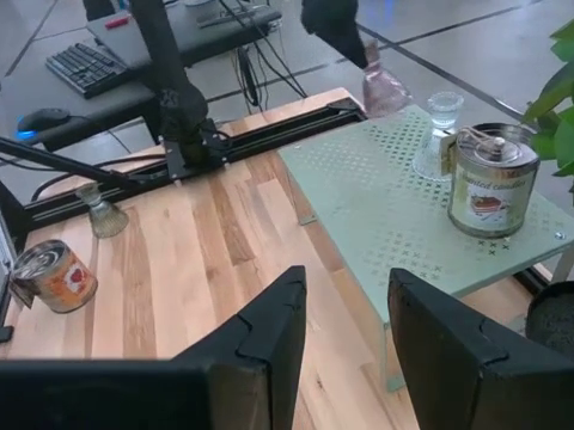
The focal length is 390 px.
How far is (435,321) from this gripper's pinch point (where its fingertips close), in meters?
0.039

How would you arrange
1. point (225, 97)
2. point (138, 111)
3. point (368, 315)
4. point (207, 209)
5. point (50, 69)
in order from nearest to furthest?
point (368, 315), point (207, 209), point (138, 111), point (50, 69), point (225, 97)

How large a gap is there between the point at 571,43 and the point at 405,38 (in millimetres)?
3365

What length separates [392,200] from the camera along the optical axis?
0.451 m

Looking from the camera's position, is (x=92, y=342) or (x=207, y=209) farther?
(x=207, y=209)

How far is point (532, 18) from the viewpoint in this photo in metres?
3.053

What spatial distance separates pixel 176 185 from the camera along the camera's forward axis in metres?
0.829

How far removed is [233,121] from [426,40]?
2.763 meters

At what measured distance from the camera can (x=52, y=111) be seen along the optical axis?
97.8 cm

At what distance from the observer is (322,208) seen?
1.518 ft

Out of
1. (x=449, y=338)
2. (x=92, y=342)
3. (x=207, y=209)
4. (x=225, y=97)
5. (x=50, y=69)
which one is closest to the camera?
(x=449, y=338)

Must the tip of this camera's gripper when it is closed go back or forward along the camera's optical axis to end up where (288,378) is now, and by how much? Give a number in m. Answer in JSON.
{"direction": "back", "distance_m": 0.030}

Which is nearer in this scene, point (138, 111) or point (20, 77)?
point (138, 111)

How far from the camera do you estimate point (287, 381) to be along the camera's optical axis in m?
0.077

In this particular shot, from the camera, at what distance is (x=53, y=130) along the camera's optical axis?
0.964 m

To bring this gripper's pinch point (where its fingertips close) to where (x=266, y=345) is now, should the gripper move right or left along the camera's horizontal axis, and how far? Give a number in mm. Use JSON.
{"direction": "left", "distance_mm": 21}

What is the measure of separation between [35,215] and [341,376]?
0.698 m

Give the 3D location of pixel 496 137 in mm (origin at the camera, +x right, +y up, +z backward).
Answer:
(200, 74, -357)

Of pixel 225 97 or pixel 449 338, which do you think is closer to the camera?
pixel 449 338

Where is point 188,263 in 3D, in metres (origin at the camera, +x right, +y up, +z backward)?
(-0.163, -0.081, -0.654)

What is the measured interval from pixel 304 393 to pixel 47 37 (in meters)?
5.246

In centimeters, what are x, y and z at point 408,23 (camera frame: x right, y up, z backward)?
(110.0, 173.6, -343.5)

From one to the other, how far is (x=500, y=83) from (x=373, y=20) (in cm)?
170.5

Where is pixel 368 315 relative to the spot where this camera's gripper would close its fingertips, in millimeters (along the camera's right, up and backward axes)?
(94, -117, -409)

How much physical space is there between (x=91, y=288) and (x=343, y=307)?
1.329 ft

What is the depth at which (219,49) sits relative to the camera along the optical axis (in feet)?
3.623

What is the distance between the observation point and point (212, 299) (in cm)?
59.0
